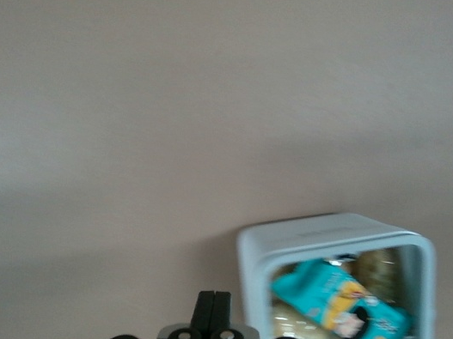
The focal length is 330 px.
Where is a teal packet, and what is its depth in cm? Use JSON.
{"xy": [322, 291], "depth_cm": 28.6}
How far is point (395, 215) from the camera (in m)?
0.393
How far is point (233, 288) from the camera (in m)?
0.378
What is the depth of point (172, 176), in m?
0.350
